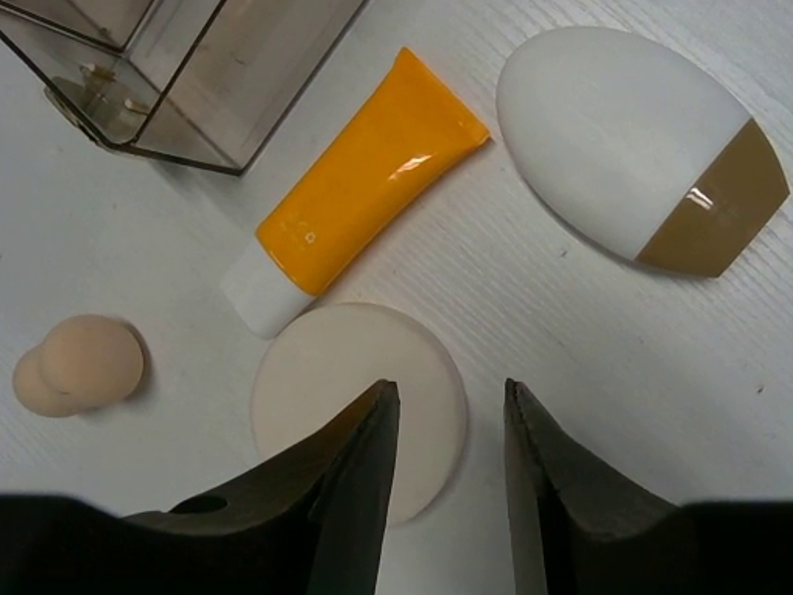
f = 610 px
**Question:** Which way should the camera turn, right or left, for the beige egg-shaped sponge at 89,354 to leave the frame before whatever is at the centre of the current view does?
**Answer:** right

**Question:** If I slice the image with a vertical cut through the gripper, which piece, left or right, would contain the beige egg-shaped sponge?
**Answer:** left

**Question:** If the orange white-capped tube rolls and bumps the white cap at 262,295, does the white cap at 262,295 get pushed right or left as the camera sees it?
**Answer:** left

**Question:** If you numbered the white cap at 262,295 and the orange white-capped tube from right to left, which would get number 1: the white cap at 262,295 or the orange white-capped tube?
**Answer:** the orange white-capped tube

